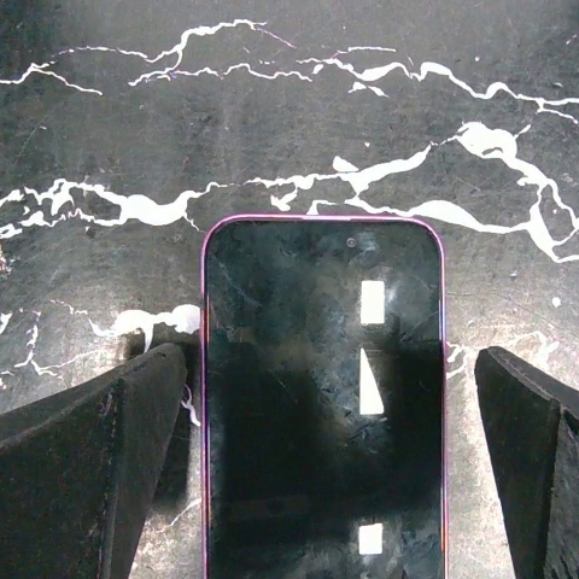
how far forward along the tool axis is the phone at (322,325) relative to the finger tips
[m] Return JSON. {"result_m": 0.012}
